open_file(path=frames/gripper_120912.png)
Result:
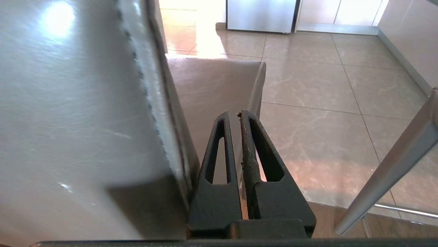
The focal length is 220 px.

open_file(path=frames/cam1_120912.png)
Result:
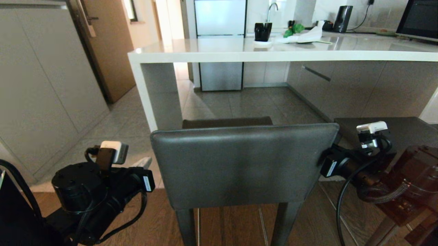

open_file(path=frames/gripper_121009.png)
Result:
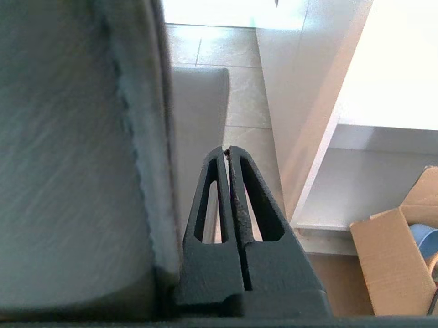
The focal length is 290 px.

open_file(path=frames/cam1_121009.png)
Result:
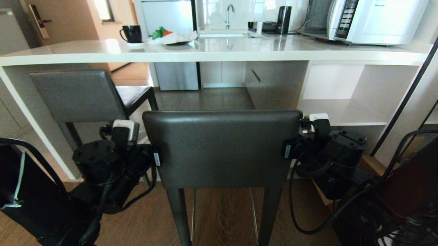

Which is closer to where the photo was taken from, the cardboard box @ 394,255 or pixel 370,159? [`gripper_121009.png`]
The cardboard box @ 394,255.
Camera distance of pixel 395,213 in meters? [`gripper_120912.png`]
About 0.83 m.
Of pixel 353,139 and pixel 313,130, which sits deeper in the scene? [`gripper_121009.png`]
Pixel 353,139.
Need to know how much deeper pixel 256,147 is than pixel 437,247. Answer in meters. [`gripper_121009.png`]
About 0.50 m.
